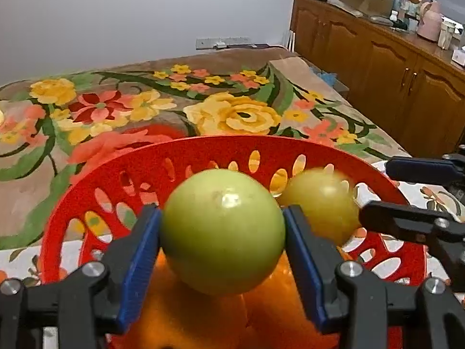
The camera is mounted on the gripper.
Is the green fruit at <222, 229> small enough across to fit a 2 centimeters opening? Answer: Nope
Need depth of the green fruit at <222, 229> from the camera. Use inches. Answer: About 3.6 inches
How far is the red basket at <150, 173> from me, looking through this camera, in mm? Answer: About 243 millimeters
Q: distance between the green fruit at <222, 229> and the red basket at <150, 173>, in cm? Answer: About 16.3 centimeters
